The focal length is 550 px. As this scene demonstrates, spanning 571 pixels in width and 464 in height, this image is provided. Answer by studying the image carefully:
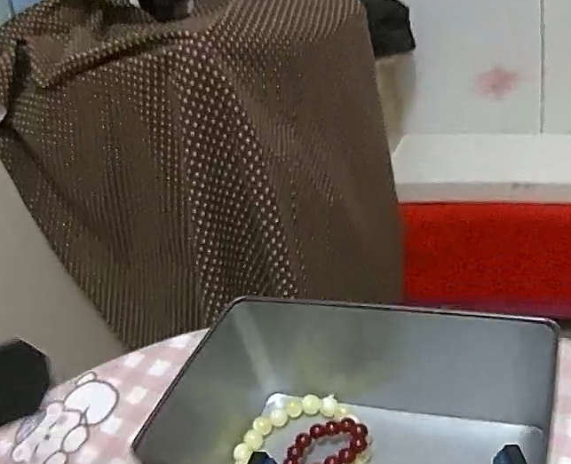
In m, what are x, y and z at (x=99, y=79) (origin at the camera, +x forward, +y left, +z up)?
(0.763, 0.277, 0.232)

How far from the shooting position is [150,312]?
100.3 centimetres

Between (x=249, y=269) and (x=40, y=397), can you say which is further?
(x=249, y=269)

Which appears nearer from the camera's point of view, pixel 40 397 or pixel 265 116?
pixel 40 397

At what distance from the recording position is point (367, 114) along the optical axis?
3.363 feet

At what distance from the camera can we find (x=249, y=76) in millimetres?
733

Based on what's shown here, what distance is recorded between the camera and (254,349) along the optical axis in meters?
0.262

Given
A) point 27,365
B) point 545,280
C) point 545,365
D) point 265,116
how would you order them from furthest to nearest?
1. point 545,280
2. point 265,116
3. point 545,365
4. point 27,365

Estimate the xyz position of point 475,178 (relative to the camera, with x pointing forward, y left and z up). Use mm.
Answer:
(1151, -408, 125)

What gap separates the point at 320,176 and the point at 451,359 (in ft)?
2.284

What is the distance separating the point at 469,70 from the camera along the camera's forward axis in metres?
1.314

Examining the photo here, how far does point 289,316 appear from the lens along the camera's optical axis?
245 mm

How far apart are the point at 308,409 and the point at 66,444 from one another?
0.505ft

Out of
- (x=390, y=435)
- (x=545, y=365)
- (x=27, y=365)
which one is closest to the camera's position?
(x=27, y=365)

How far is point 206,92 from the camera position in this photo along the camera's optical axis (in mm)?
695

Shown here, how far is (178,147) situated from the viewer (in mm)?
736

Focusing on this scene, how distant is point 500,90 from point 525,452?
1.270m

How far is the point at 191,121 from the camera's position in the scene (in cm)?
70.9

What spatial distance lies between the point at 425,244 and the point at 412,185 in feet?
0.439

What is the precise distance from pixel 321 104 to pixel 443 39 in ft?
1.971

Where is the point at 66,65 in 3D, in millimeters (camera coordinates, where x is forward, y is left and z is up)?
(789, 347, 270)

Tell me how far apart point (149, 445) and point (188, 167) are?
568 millimetres

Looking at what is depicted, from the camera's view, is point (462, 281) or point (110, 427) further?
point (462, 281)
